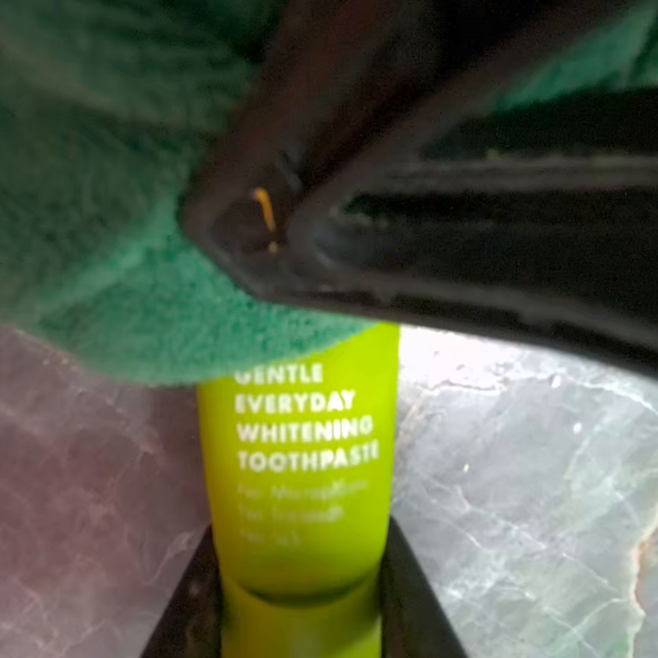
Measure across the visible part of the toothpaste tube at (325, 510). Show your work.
Actual size ≈ 2.9 cm
Edge pixels: (210, 510), (389, 510)
Apparent size = 389 - 210 = 179 px
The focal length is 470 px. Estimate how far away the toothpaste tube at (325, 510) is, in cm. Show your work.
Depth = focal length · actual size / apparent size = 470 · 2.9 / 179 = 7.6 cm
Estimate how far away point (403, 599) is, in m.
0.072
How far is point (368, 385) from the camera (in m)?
0.073
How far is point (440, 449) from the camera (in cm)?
9.8
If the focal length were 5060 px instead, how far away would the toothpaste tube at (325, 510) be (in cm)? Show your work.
Depth = focal length · actual size / apparent size = 5060 · 2.9 / 179 = 82.0 cm
